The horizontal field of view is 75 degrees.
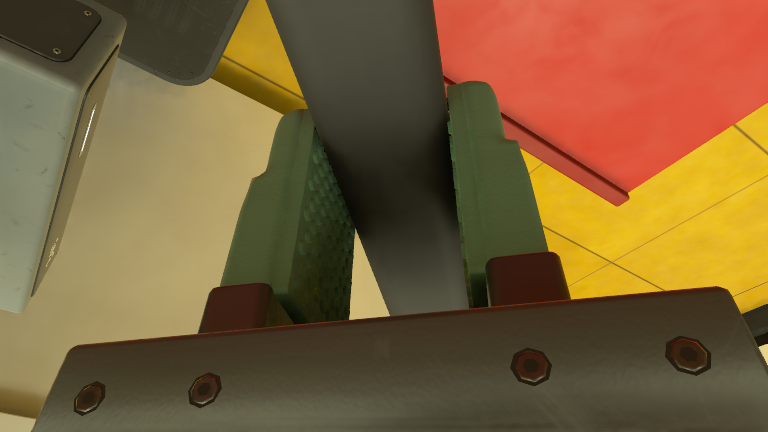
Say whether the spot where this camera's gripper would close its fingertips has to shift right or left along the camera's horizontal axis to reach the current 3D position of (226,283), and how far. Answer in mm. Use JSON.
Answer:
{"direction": "left", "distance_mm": 31}

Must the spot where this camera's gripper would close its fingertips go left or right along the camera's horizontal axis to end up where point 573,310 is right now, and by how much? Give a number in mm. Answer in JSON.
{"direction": "right", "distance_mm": 21}

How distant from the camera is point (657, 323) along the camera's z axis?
6.1 centimetres

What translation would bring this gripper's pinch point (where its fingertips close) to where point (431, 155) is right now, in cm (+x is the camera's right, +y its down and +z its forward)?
(0.8, 0.3, -1.9)

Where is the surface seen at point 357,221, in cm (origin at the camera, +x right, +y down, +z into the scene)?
(-0.7, 0.1, 13.1)

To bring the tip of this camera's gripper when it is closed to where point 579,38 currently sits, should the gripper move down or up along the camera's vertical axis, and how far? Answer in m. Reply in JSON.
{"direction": "up", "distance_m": 0.081}

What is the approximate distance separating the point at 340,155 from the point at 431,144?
20 mm

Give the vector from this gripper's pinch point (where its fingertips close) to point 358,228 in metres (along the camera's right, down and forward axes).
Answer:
(-0.010, 0.020, 0.004)

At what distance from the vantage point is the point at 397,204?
0.404 feet

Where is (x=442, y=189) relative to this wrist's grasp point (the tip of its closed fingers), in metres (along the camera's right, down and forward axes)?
(0.011, 0.010, -0.010)

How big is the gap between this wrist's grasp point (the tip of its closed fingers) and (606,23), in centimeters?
19.9

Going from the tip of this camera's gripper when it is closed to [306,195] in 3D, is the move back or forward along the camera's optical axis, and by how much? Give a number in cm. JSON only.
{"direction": "back", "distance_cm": 2.9}

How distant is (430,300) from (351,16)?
0.10m

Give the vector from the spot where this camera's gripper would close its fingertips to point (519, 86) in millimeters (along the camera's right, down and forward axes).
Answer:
(78, -61, 167)

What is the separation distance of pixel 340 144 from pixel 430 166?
21 millimetres

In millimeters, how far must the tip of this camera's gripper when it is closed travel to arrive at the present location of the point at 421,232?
22

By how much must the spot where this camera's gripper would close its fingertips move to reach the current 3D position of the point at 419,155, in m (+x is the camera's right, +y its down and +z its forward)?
(0.005, 0.003, -0.020)

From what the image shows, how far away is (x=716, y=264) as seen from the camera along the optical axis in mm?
1706

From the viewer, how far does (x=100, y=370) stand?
0.241 feet

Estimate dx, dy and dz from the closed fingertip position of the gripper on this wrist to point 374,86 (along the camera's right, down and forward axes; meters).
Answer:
(-0.005, -0.009, -0.033)
